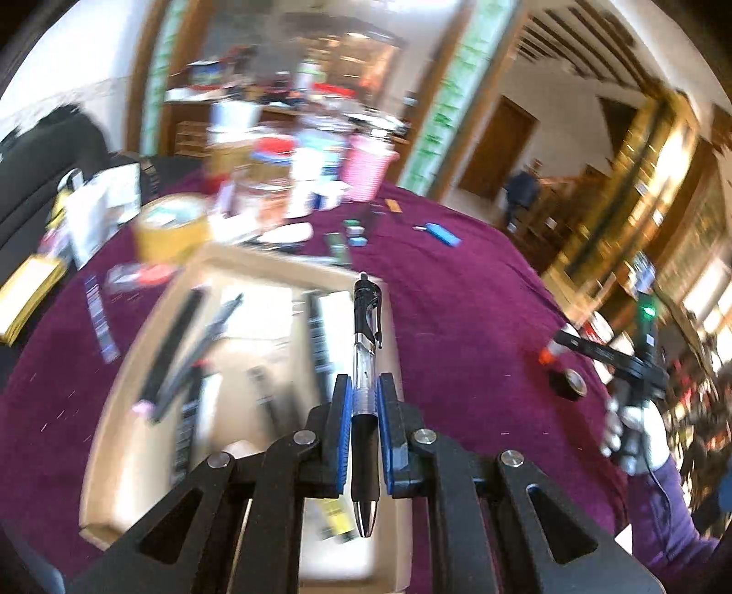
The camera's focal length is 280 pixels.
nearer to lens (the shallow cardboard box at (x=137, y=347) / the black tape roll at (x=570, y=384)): The shallow cardboard box
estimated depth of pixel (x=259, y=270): 30.4cm
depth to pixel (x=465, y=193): 452.4cm
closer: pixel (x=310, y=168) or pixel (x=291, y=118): Pixel (x=310, y=168)
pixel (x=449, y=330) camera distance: 37.6cm
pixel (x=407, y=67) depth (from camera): 143.3cm
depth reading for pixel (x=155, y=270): 26.0cm
